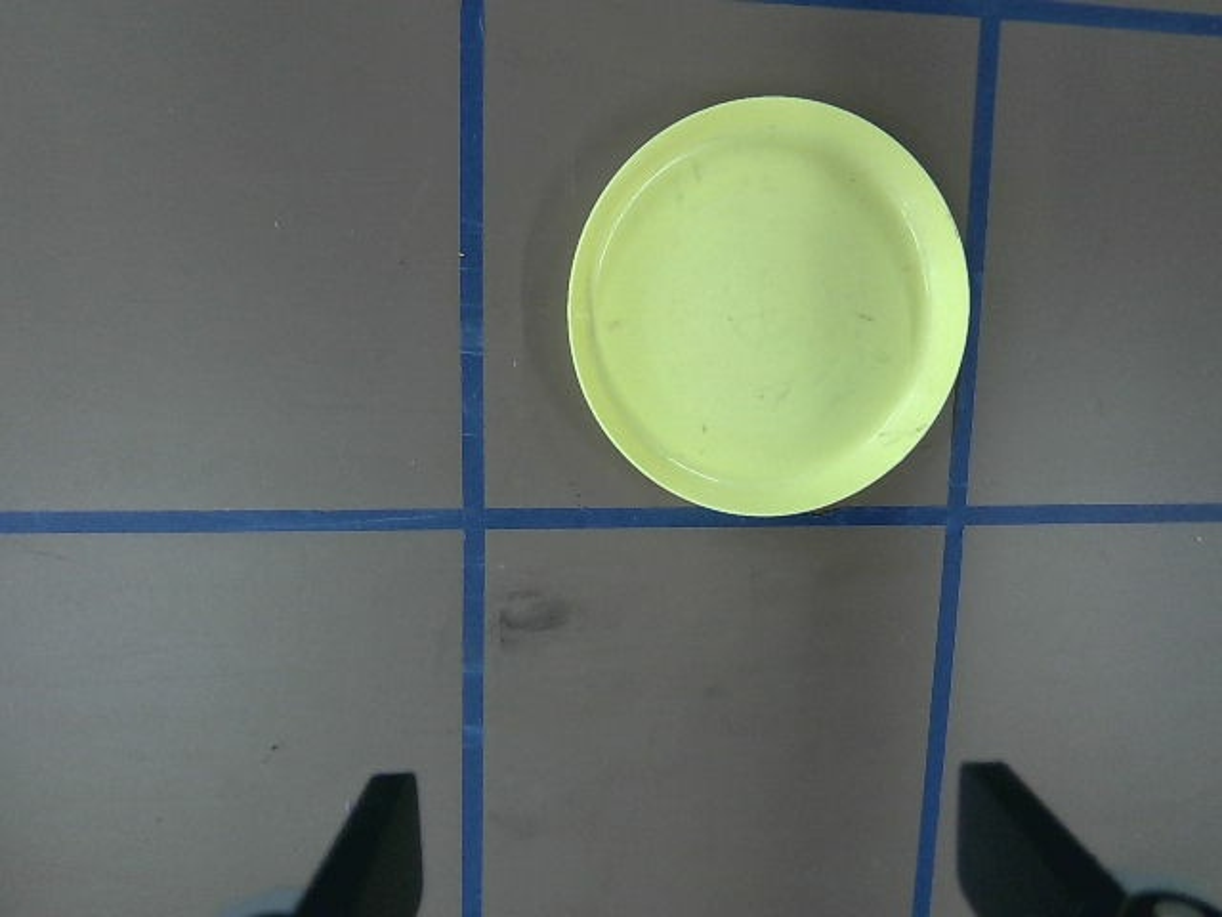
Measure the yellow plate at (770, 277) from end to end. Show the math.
Actual size ≈ 18.6 cm
Endpoints: (767, 98), (767, 514)
Size in the image = 514 - 98 = 416 px
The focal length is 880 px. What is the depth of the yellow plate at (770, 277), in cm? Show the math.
Depth = focal length × actual size / size in the image = 880 × 18.6 / 416 = 39.3 cm
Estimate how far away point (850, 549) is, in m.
0.438
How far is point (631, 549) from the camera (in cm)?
42.4
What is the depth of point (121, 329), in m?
0.380
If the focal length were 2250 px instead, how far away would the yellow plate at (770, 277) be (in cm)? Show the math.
Depth = focal length × actual size / size in the image = 2250 × 18.6 / 416 = 100.6 cm
